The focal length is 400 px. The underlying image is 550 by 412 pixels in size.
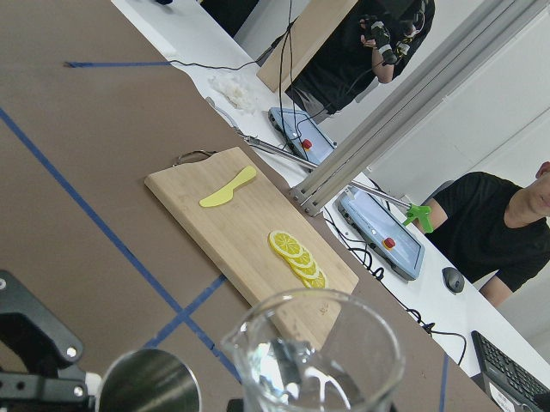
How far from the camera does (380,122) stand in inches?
25.65

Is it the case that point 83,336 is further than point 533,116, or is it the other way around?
point 533,116

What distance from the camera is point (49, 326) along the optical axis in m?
0.200

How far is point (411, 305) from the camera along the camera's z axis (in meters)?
1.024

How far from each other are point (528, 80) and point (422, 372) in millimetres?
2083

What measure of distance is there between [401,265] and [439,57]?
630 mm

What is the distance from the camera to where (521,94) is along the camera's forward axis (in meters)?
2.187

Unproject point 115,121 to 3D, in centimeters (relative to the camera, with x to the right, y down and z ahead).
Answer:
(-24.0, -12.5, 59.4)

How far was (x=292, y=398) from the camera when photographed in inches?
5.25

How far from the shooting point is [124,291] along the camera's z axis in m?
0.425

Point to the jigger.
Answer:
[150, 384]

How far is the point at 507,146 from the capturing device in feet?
7.519

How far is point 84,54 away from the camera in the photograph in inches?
25.65

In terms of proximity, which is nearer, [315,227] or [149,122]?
[149,122]

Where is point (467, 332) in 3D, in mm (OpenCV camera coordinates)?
(549, 367, 1135)

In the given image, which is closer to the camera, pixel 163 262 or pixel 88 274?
pixel 88 274

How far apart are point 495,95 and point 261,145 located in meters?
1.818

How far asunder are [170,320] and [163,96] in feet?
1.442
